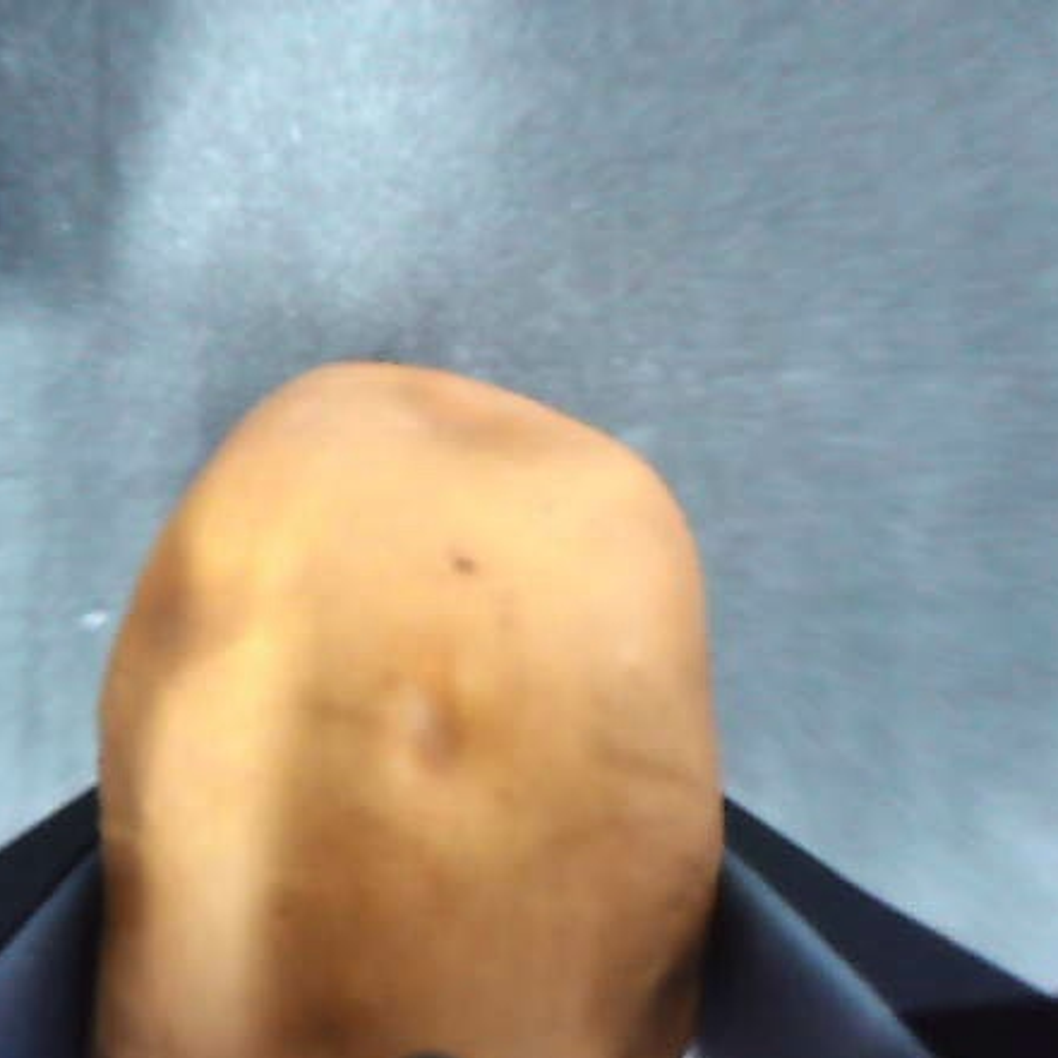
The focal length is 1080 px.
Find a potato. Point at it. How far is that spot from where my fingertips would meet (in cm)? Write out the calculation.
Where the fingertips would meet: at (416, 781), depth ≈ 13.4 cm
Potato: at (411, 790), depth ≈ 8.0 cm
Ahead = object depth - fingertip depth = 8.0 - 13.4 = -5.4 cm
Right of the fingertips ≈ 0.0 cm
Down from the fingertips ≈ -1.0 cm
Straight-line distance = √(ahead² + right² + down²) = √((-5.4)² + 0.0² + (-1.0)²) = 5.5 cm
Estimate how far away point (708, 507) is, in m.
0.152
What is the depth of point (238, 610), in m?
0.085
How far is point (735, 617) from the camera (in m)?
0.152
